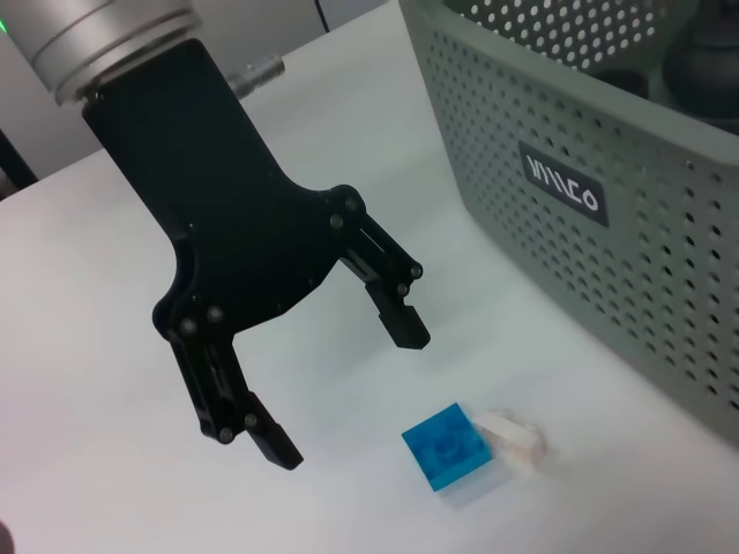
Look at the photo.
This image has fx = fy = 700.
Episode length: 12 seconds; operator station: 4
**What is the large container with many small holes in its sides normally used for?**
It is normally used for storing and carrying household items.

**At what distance from the camera does the small blue plastic block near (450, 446) appear (centimetres)? Tell me briefly.**
Looks like 32.4 centimeters.

**How far off is the surface at (449, 433) from whoever took this picture (centimetres)? Tell me briefly.**
32.8 centimeters.

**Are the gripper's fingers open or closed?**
Open

**Compare the surface at (531, 530) with the surface at (555, 287): which one is closer to the camera? Answer in a sentence.**
That would be the surface at (531, 530).

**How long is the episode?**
12 seconds

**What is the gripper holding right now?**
Nothing

